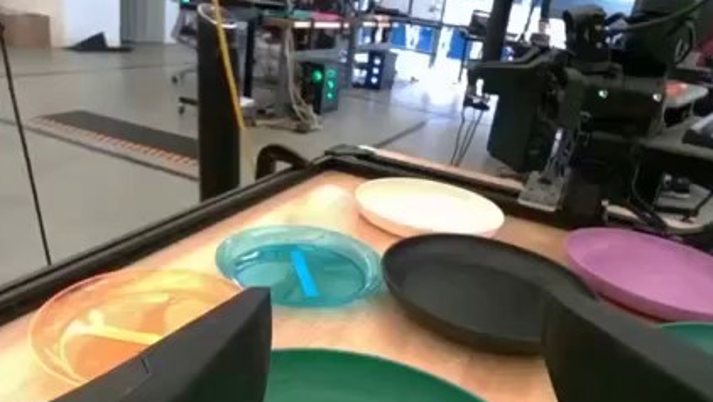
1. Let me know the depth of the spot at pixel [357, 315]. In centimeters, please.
46.1 centimeters
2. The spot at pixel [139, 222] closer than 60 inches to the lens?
no
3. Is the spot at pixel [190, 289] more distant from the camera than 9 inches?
yes
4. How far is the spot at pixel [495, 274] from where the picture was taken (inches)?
22.3 inches
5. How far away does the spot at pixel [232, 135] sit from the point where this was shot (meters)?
1.640 meters
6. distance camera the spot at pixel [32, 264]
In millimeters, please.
2186 millimeters
